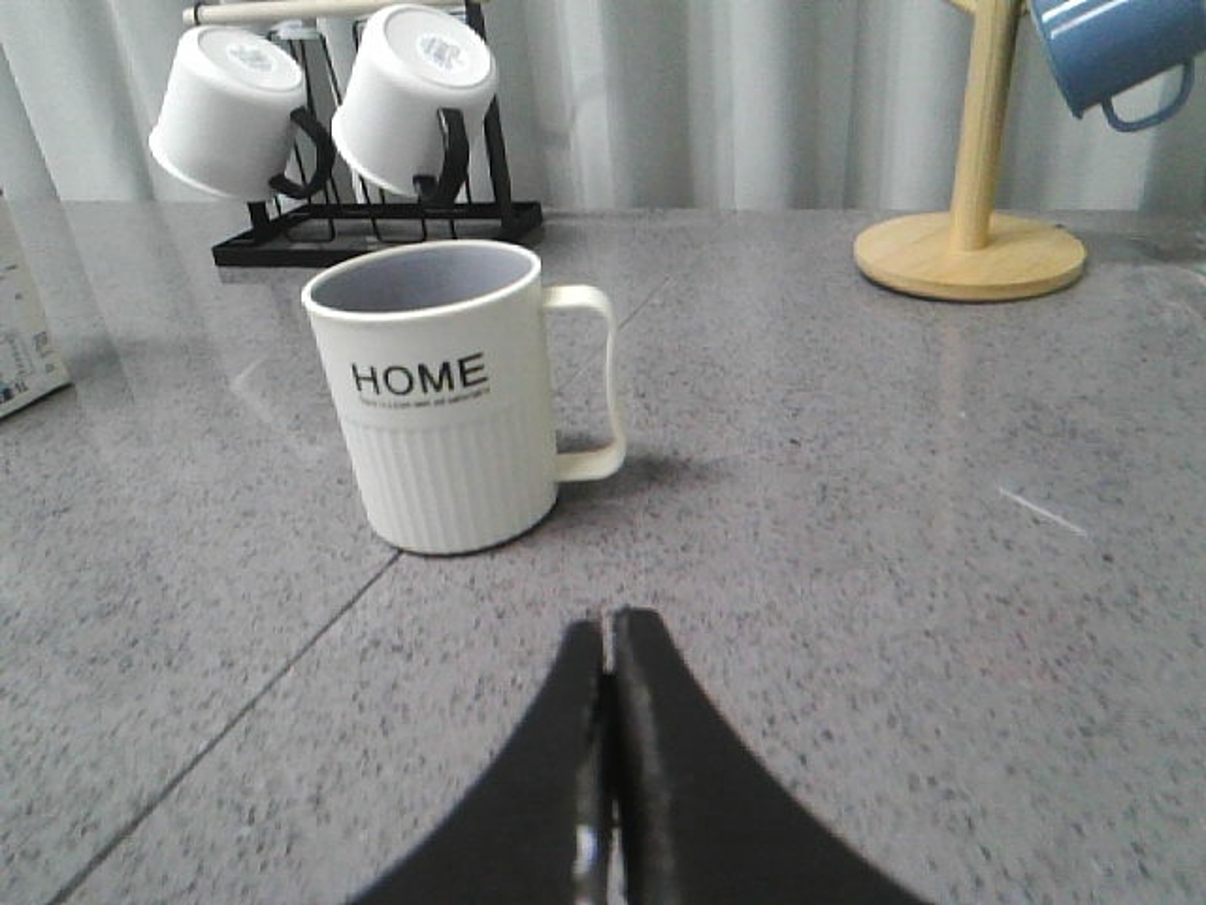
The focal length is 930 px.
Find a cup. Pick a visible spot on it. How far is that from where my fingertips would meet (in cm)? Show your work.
Where the fingertips would meet: at (621, 685), depth ~ 11.7 cm
Cup: at (428, 330), depth ~ 29.0 cm
Forward = object depth - fingertip depth = 29.0 - 11.7 = 17.3 cm
Right of the fingertips ~ -5.6 cm
Down from the fingertips ~ -6.3 cm
Straight-line distance = sqrt(forward**2 + right**2 + down**2) = sqrt(17.3**2 + (-5.6)**2 + (-6.3)**2) = 19.2 cm
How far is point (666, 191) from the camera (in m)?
0.771
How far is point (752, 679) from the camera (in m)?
0.271
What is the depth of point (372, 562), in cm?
33.9
